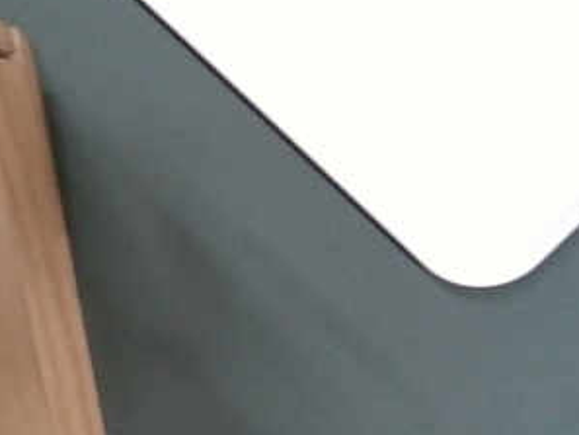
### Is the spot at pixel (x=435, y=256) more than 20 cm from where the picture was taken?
yep

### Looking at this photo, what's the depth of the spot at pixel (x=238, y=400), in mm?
about 385 mm

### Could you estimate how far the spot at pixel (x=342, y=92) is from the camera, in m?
about 0.359 m

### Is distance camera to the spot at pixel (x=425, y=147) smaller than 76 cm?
yep

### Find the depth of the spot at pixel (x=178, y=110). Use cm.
about 37.6 cm

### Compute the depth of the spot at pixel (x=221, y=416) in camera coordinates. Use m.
about 0.387 m

